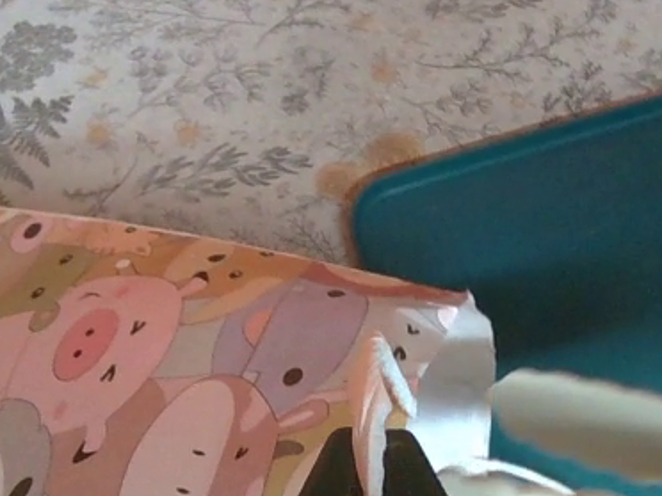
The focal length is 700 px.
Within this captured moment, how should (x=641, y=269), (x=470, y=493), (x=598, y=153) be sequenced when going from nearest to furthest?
1. (x=470, y=493)
2. (x=641, y=269)
3. (x=598, y=153)

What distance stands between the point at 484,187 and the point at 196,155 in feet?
0.605

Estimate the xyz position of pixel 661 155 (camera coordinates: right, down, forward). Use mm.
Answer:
(214, -60, 440)

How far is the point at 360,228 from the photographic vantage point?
1.386 feet

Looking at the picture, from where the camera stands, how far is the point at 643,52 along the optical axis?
1.565 feet

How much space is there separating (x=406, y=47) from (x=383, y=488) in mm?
440

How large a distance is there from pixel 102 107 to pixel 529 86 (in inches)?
11.31

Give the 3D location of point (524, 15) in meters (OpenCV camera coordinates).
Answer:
(0.139, -0.168, 0.490)

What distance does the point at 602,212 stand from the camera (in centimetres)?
42.5

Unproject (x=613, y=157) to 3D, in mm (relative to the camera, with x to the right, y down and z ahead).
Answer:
(182, -59, 439)

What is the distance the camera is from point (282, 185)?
1.439 feet

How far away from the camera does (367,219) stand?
425mm

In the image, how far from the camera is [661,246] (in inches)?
16.37

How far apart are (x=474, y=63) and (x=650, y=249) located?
17.1 centimetres

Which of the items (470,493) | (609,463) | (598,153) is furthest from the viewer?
(598,153)

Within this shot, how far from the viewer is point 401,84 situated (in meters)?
0.467

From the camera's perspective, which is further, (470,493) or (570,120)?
(570,120)

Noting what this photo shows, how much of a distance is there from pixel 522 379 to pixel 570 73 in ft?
0.911

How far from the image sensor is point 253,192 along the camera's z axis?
437mm

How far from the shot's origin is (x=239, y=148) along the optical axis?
1.473 ft

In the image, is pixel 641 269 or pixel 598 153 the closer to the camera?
pixel 641 269

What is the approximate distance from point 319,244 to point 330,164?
5.6 centimetres

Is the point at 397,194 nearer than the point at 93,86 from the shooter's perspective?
Yes
